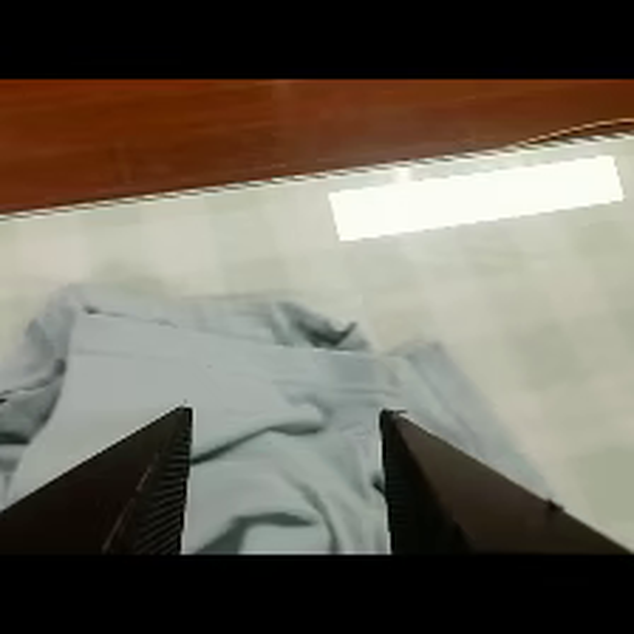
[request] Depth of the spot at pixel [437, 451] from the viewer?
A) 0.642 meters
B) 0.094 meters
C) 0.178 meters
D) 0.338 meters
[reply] B
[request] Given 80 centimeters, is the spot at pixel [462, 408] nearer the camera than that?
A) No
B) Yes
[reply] B
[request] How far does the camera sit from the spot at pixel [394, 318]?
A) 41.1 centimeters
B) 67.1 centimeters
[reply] A
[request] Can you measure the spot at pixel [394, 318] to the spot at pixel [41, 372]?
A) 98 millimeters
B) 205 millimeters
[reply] B
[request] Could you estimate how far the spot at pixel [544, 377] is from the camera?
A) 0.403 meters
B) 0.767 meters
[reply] A
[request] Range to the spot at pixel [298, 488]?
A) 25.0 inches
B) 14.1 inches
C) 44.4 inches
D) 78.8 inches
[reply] B
